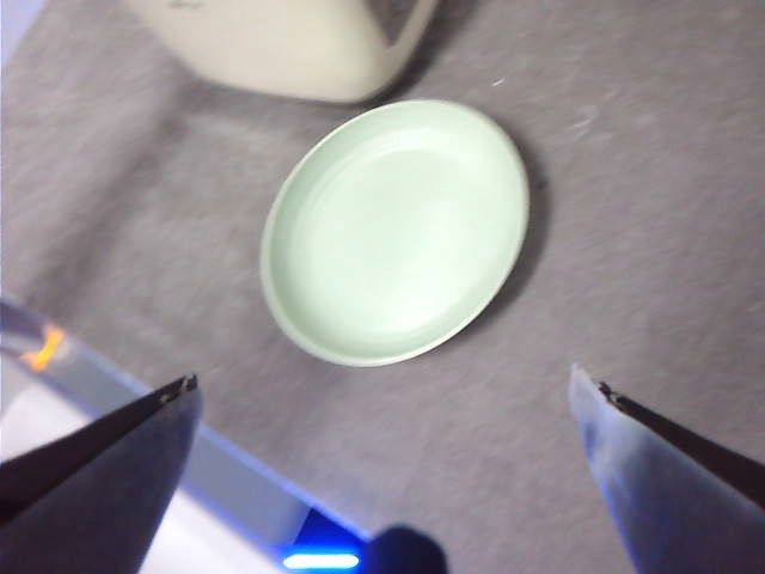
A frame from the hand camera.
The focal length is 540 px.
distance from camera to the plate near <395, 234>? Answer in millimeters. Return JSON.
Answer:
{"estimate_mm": 393}
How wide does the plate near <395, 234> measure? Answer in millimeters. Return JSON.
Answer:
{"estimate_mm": 207}
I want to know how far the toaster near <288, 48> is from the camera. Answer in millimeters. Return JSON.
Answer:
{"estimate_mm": 391}
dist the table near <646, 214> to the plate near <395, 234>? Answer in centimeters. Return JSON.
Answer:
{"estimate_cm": 16.5}
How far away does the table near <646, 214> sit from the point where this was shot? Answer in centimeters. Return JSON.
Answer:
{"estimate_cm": 33.0}
